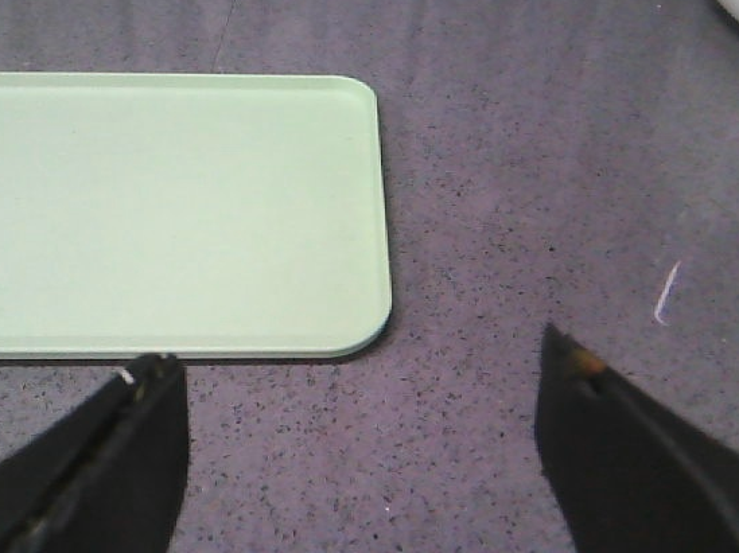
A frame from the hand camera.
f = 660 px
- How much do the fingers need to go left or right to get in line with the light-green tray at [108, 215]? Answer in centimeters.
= left by 14.9
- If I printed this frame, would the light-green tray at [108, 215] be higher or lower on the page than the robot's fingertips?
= higher
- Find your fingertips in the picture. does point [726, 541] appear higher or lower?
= lower
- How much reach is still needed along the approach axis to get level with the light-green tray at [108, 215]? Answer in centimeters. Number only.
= 28.1
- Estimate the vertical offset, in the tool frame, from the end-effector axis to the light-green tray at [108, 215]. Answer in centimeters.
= down by 7.2
